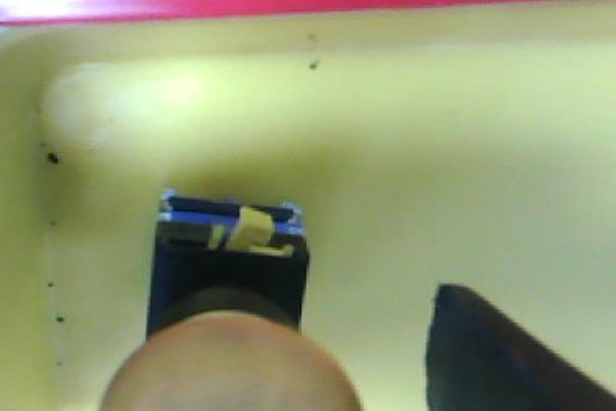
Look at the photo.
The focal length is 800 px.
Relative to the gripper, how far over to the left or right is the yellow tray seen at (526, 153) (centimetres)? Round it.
right by 7cm
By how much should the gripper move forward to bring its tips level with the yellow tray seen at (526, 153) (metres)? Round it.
about 0.07m
